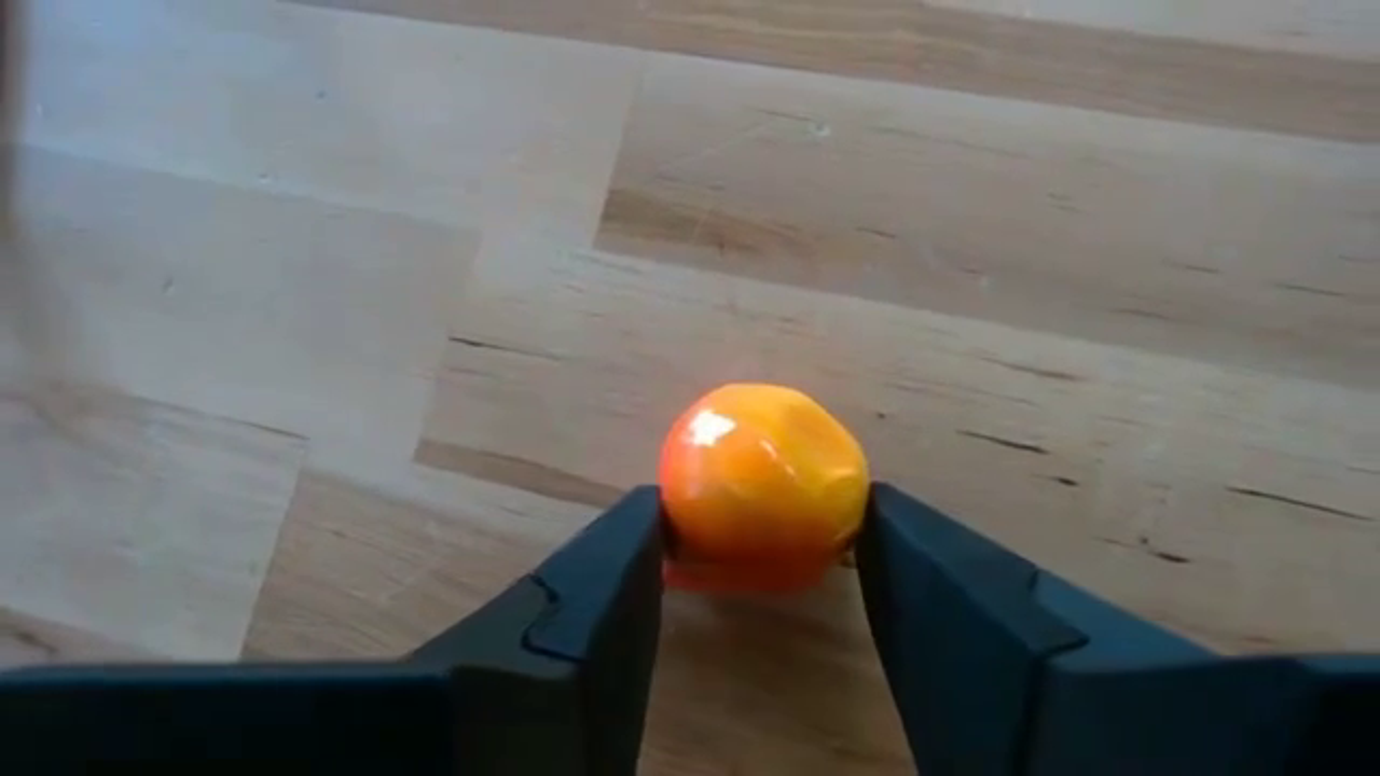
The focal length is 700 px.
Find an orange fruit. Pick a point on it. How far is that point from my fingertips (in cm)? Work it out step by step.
Where the fingertips would meet: at (771, 504), depth ≈ 10.9 cm
Orange fruit: at (764, 462), depth ≈ 9.2 cm
Forward = object depth - fingertip depth = 9.2 - 10.9 = -1.7 cm
Right of the fingertips ≈ -0.3 cm
Down from the fingertips ≈ -0.8 cm
Total distance = √(forward² + right² + down²) = √((-1.7)² + (-0.3)² + (-0.8)²) = 1.9 cm
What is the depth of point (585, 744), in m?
0.06
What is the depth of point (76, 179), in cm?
15.1
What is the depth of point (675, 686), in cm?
11.5
